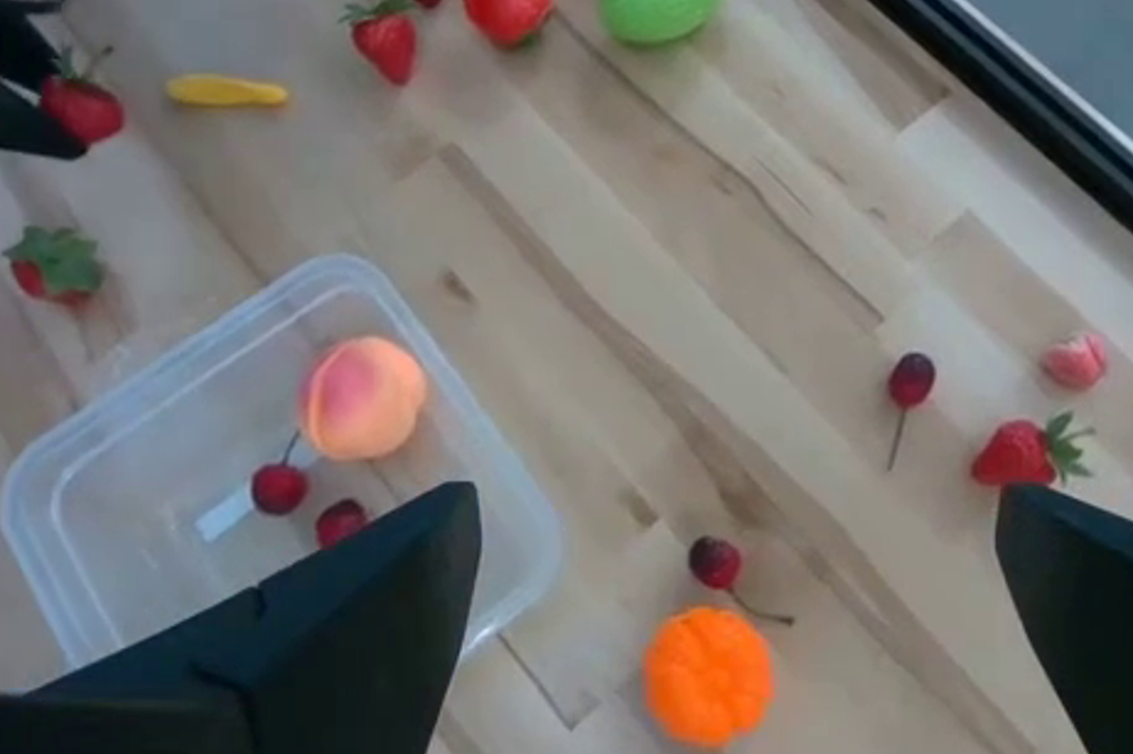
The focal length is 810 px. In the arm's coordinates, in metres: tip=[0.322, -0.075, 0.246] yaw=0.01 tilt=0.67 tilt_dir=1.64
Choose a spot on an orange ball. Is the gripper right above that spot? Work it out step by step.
Orange ball: at (704, 664)
Where the gripper would land: (740, 602)
Offset right in the picture: about -0.015 m
Offset up in the picture: about -0.025 m
Picture right, in the arm's axes = (cos(yaw), sin(yaw)) = (cos(0.01), sin(0.01)) = (1.000, 0.010)
Picture up, in the arm's axes = (-sin(yaw), cos(yaw)) = (-0.010, 1.000)
Move = offset right * picture right + offset up * picture up = -0.015 * (1.000, 0.010) + (-0.025) * (-0.010, 1.000) = (-0.015, -0.025) m
New position = tip + move = (0.322, -0.075) + (-0.015, -0.025) = (0.307, -0.100) m
Length of the move = sqrt((-0.015)^2 + (-0.025)^2) = 0.029 m
Lined up (within 0.02 m)? 0.029 >= 0.02, so no
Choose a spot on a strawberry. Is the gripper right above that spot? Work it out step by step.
Strawberry: at (1031, 455)
Where the gripper would land: (740, 602)
Offset right in the picture: about 0.126 m
Offset up in the picture: about 0.060 m
Picture right, in the arm's axes = (cos(yaw), sin(yaw)) = (cos(0.01), sin(0.01)) = (1.000, 0.010)
Picture up, in the arm's axes = (-sin(yaw), cos(yaw)) = (-0.010, 1.000)
Move = offset right * picture right + offset up * picture up = 0.126 * (1.000, 0.010) + 0.060 * (-0.010, 1.000) = (0.125, 0.061) m
New position = tip + move = (0.322, -0.075) + (0.125, 0.061) = (0.447, -0.014) m
Length of the move = sqrt(0.125^2 + 0.061^2) = 0.139 m
Lined up (within 0.02 m)? 0.139 >= 0.02, so no
